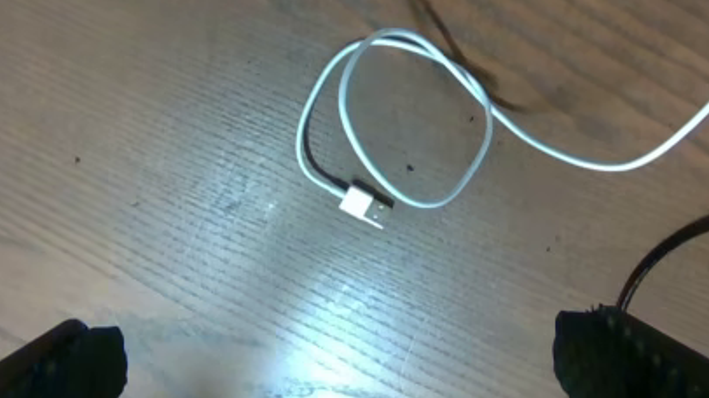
Q1. Going 100 mm along the direction the fingers point: short of the small USB plug at (360, 205) still? Return a boolean.
A1. True

Q2. How far left or right should I steer the arm to line up with the small USB plug at (360, 205)?
A2. It's 13 mm right.

